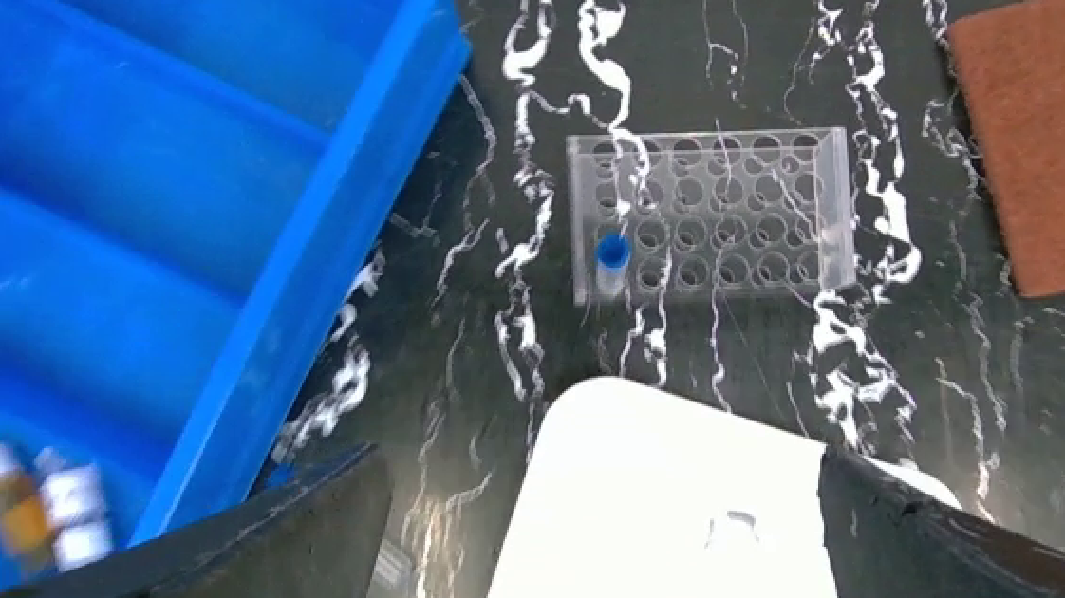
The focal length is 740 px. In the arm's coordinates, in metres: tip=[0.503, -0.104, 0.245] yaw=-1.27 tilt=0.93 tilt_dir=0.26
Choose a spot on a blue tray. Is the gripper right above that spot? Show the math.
Blue tray: at (152, 133)
Spot straight below the gripper: (578, 432)
Error right in the image ≈ -0.212 m
Error up in the image ≈ 0.145 m
Image right, in the arm's axes = (cos(yaw), sin(yaw)) = (cos(-1.27), sin(-1.27)) = (0.296, -0.955)
Image up, in the arm's axes = (-sin(yaw), cos(yaw)) = (0.955, 0.296)
Move = error right · image right + error up · image up = -0.212 · (0.296, -0.955) + 0.145 · (0.955, 0.296) = (0.076, 0.245) m
Goal = tip + move = (0.503, -0.104) + (0.076, 0.245) = (0.579, 0.141) m
Distance to move = √(0.076² + 0.245²) = 0.257 m
Lined up (within 0.02 m)? 0.257 ≥ 0.02, so no
